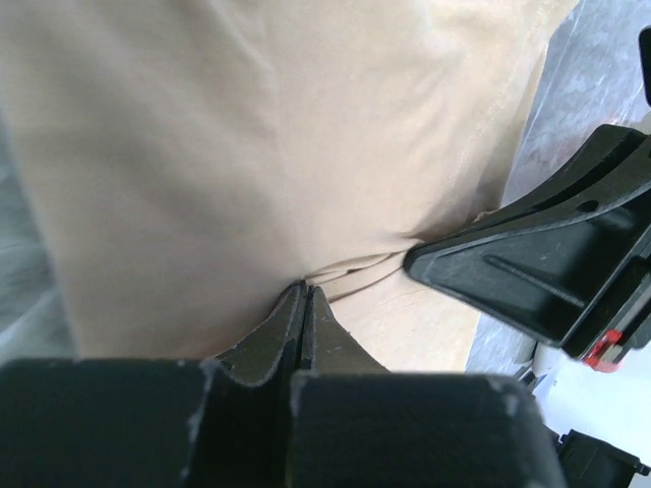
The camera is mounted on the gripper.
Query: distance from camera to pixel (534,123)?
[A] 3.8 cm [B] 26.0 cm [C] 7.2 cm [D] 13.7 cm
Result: [B]
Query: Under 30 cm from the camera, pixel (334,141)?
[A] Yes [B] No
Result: [A]
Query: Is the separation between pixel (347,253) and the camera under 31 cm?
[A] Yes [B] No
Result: [A]
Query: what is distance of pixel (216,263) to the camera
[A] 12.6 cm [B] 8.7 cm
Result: [A]
